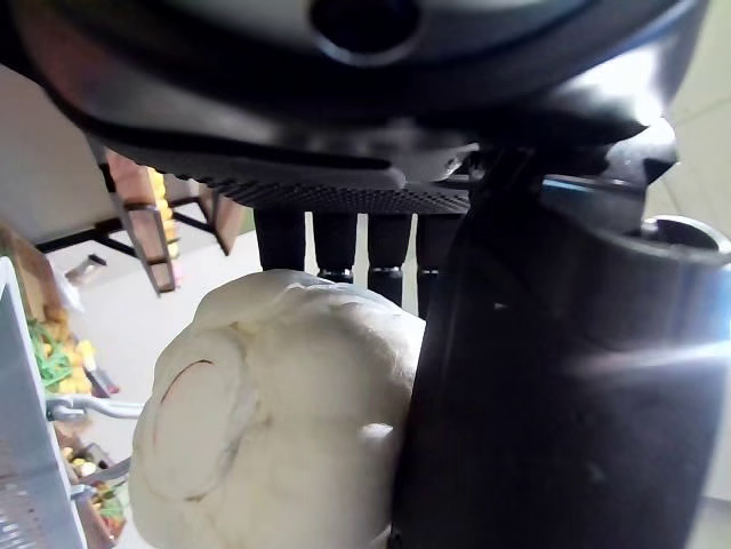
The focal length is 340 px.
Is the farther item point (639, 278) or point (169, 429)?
point (169, 429)

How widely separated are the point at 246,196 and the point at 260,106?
0.037m

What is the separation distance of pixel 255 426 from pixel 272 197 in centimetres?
4.9

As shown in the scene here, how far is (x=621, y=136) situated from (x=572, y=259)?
2.1 cm

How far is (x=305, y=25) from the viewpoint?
0.038 m

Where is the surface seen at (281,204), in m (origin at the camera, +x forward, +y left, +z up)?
(0.086, 0.025, 0.022)

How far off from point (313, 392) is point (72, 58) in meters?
0.057

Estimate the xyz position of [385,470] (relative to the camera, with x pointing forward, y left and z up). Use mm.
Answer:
(58, -1, -30)

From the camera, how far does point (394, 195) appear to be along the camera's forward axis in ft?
0.268

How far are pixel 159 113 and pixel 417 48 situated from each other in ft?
0.116

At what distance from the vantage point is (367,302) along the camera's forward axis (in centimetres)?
7.8

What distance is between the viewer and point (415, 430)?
59mm

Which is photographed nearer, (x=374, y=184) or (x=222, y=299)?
(x=374, y=184)

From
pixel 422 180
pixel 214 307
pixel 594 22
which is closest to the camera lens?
pixel 594 22

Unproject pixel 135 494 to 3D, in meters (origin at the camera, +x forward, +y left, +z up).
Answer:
(0.069, 0.050, -0.042)

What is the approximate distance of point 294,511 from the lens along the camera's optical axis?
2.13 inches

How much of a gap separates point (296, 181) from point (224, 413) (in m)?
0.045

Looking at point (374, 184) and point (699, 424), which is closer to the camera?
point (699, 424)

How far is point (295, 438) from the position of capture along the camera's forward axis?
2.28 inches

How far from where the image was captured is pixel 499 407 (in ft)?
0.158

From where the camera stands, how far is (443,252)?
0.130 m

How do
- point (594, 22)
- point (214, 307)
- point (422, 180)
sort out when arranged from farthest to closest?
1. point (214, 307)
2. point (422, 180)
3. point (594, 22)

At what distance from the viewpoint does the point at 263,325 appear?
0.237ft
